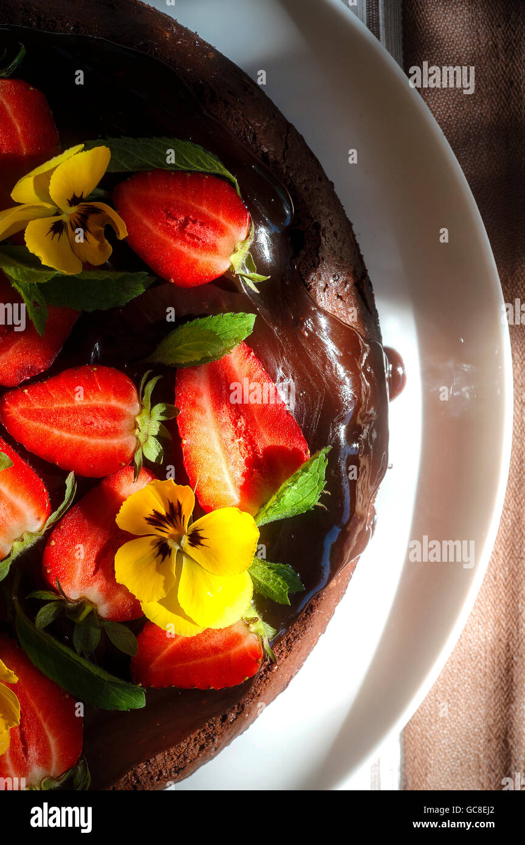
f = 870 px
length of the green leaf sprig at pixel [161, 157]	4.0 cm
depth of the yellow pansy flower at pixel [186, 559]	21.6 cm
width across the pansy petal at pixel [158, 509]	2.0 cm
estimated width of the yellow pansy flower at pixel [186, 559]	4.0 cm
camera depth of the pansy petal at pixel [158, 509]	21.6 cm
the green leaf sprig at pixel [161, 157] depth estimate	22.7 cm
